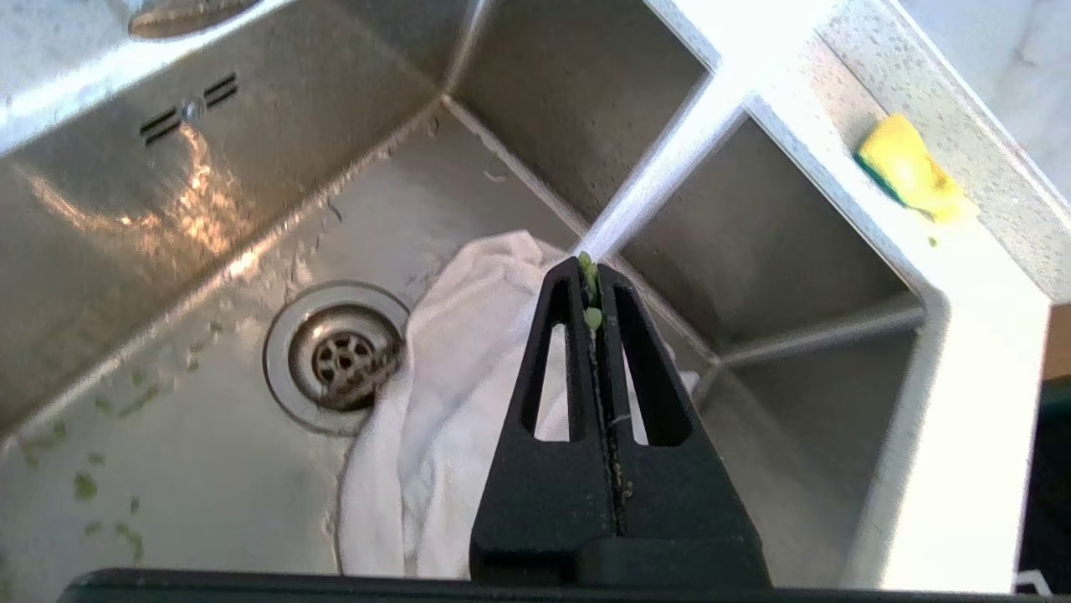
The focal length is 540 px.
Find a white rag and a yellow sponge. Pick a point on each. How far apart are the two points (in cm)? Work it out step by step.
White rag: at (453, 368), depth ≈ 45.5 cm
Yellow sponge: at (907, 168), depth ≈ 39.4 cm
Difference across the image ≈ 37.5 cm
Depth difference = 45.5 - 39.4 = 6.1 cm
Distance = √(difference across the image² + depth difference²) = √(37.5² + 6.1²) = 38.0 cm
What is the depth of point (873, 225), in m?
0.40
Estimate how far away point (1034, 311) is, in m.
0.44
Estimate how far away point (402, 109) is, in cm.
47.7
